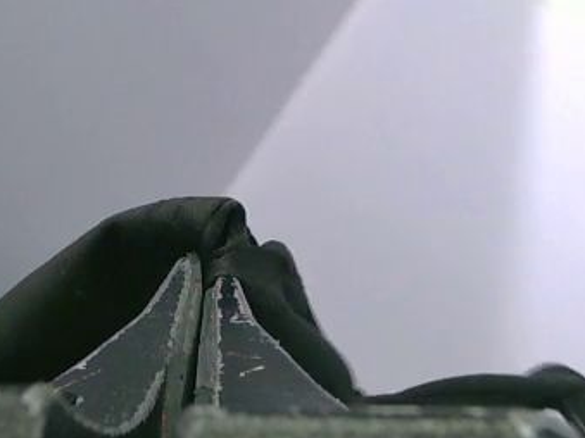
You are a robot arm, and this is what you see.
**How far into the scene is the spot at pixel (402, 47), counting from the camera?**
Looks like 1.035 m.

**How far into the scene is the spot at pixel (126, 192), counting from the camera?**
Looks like 1.002 m.

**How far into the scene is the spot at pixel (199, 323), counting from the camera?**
Looks like 0.108 m.

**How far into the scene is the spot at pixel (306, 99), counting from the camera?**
Looks like 1.113 m.

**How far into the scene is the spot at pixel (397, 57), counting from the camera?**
Looks like 1.036 m.

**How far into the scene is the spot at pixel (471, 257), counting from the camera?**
Looks like 0.949 m.

